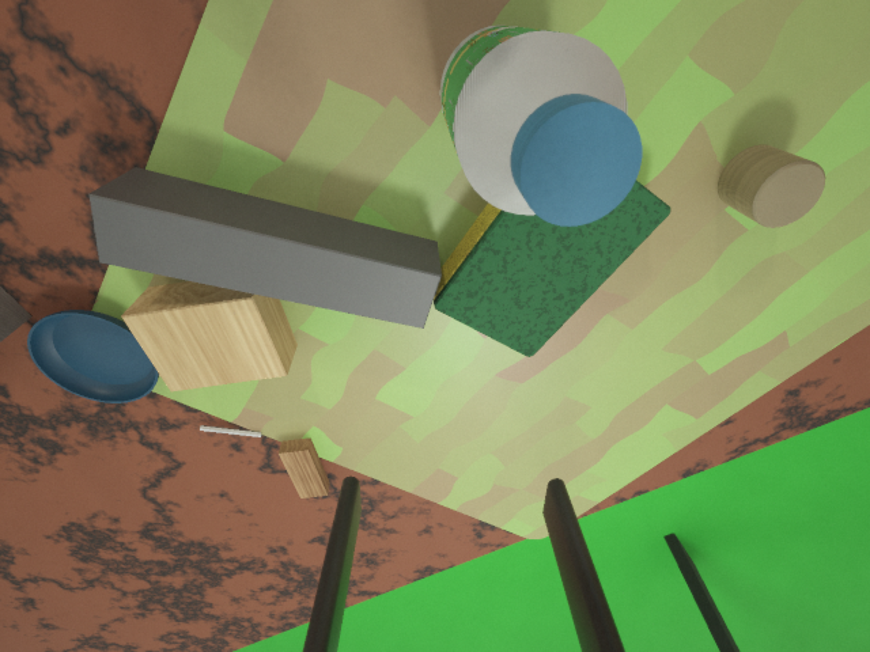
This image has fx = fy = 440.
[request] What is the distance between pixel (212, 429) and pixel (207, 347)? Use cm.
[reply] 11.0
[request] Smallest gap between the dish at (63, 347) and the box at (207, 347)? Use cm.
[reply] 1.2
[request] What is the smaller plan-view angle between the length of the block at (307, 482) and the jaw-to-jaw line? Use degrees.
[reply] 82
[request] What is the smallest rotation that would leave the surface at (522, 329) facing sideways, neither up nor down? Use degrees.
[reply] 90
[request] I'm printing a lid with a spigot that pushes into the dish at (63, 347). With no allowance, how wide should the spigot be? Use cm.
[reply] 7.0
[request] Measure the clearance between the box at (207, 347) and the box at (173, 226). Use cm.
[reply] 0.9
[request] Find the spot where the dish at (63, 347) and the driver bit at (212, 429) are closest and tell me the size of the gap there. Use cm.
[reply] 4.8
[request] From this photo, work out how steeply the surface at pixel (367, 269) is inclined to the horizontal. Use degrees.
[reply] 0
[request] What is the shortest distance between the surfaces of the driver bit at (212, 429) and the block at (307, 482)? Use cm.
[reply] 1.6
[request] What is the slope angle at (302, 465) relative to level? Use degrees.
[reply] 0
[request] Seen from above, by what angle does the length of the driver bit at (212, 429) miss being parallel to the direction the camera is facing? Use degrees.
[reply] 73
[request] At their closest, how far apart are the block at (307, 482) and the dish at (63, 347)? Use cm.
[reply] 9.8
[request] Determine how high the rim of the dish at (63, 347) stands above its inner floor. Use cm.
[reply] 1.0
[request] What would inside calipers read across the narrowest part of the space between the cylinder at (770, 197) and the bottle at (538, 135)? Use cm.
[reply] 10.5
